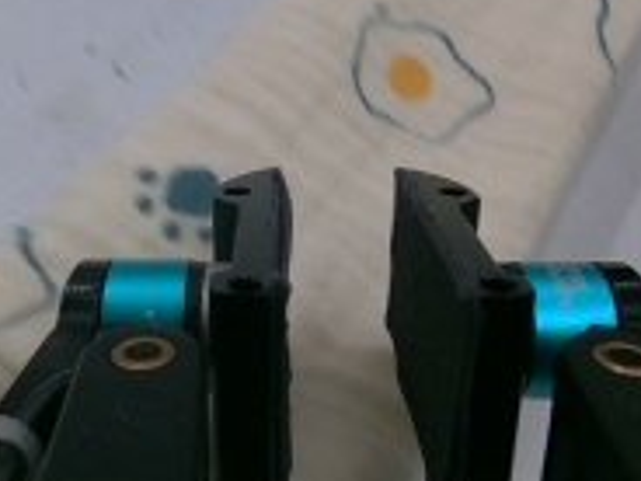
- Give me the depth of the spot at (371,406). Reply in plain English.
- That's 11.2 centimetres.
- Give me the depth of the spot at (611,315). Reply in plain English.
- That's 8.0 centimetres.
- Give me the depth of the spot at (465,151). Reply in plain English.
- That's 15.6 centimetres.
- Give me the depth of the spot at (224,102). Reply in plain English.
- That's 15.0 centimetres.
